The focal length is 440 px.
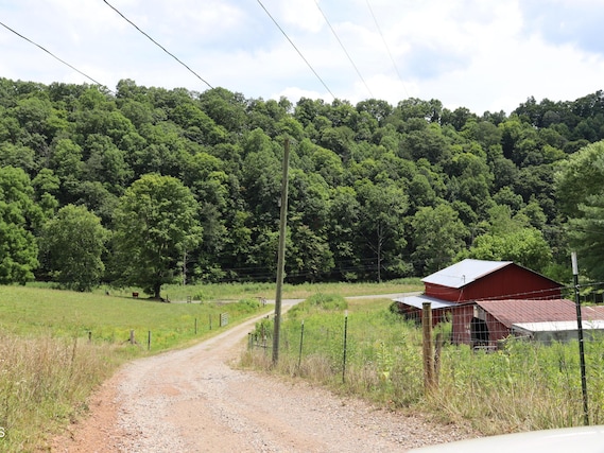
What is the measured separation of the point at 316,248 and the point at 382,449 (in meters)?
73.2

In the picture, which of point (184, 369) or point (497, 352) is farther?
point (184, 369)

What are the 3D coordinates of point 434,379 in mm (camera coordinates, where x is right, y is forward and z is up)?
(2125, 7068, -2455)

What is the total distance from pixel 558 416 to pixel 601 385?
2.06 ft

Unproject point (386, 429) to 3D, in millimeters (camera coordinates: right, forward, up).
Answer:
(1236, 6408, -2961)

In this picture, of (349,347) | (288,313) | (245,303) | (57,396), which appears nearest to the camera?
(57,396)

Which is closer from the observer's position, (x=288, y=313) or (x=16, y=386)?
(x=16, y=386)

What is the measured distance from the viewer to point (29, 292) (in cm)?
3532

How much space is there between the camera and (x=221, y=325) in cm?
3655

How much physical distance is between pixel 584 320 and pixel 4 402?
15984 mm

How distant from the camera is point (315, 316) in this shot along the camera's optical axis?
102 feet

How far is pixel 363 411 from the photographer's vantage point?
297 inches

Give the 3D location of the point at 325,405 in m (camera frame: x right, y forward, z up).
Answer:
(0.44, 8.26, -3.39)

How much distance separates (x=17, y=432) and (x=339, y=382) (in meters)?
6.15

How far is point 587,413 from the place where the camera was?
198 inches

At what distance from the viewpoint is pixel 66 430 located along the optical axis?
5.87 m

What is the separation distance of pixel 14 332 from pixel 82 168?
75.1 meters

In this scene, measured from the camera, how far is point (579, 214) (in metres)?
40.8

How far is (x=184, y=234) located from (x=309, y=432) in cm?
4681

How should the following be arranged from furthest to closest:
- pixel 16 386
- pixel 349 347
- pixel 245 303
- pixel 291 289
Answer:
pixel 291 289 → pixel 245 303 → pixel 349 347 → pixel 16 386

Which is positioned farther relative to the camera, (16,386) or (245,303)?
(245,303)

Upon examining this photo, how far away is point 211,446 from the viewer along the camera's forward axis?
19.4 ft

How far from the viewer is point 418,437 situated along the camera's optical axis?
19.2 feet
